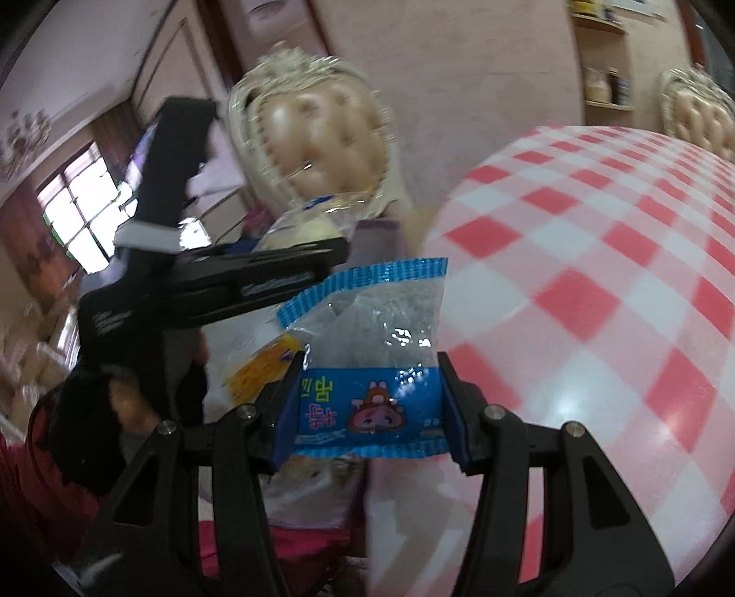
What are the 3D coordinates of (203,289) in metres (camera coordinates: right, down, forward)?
(-0.066, 0.001, 0.097)

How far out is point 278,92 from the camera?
0.525 m

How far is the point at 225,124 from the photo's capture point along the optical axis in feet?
1.441

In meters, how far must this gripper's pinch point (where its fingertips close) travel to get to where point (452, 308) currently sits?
0.081

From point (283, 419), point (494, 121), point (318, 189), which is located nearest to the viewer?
point (283, 419)

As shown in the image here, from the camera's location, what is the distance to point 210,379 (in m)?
0.306

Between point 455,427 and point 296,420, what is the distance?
0.054 m

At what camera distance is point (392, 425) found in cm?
9.2

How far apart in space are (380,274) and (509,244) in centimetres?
15.2

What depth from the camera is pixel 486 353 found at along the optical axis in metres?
0.152

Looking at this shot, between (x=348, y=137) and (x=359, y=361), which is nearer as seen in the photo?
(x=359, y=361)

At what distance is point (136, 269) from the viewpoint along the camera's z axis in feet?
0.263

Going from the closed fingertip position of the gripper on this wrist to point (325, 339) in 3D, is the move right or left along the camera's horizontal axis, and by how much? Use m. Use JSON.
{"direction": "left", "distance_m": 0.019}

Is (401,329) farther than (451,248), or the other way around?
(451,248)

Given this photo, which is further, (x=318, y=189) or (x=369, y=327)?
(x=318, y=189)

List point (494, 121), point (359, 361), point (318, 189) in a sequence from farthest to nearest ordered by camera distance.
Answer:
point (494, 121), point (318, 189), point (359, 361)

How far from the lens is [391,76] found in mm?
924

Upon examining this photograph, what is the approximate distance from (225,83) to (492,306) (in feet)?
7.267

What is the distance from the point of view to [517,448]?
58 millimetres

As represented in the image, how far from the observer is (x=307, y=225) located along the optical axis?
20.3cm

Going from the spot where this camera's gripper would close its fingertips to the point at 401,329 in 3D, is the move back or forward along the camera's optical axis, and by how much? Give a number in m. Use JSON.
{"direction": "back", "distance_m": 0.019}

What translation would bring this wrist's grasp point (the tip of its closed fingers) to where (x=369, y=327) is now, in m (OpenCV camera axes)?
(-0.002, -0.021, -0.019)

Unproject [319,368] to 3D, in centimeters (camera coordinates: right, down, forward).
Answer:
(-1.9, 3.0, 10.2)

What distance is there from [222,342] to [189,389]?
9.24 inches

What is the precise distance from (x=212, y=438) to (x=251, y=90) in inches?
26.51

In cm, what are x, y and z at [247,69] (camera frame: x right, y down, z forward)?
(-84.3, -149.3, 134.7)

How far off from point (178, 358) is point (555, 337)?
0.206 meters
